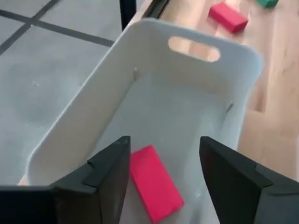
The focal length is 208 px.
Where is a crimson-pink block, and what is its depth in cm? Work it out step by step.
Location: (155, 183)
Edges: (138, 191), (168, 174)
Span in pixels = sqrt((168 - 138)^2 + (191 - 174)^2) = 34 px
Actual span: about 3.0 cm
Depth = focal length * actual span / span in pixels = 208 * 3.0 / 34 = 18.4 cm
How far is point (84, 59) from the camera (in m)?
1.435
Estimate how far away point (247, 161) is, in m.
0.077
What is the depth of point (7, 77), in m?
1.349
